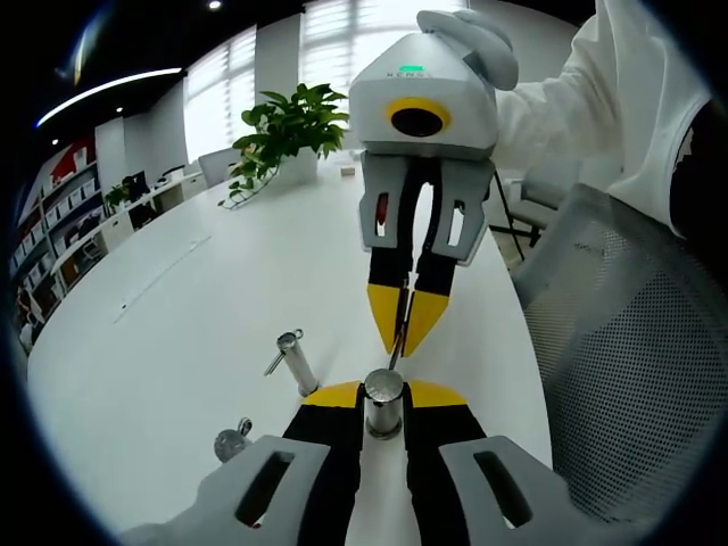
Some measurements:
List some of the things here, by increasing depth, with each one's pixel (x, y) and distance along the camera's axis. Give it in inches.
round metal cap: [229, 443], 3.0 in
round metal cap: [381, 385], 4.6 in
round metal cap: [286, 341], 5.3 in
green potted plant: [284, 126], 22.5 in
gray mesh chair: [214, 166], 46.3 in
gray mesh chair: [545, 185], 62.6 in

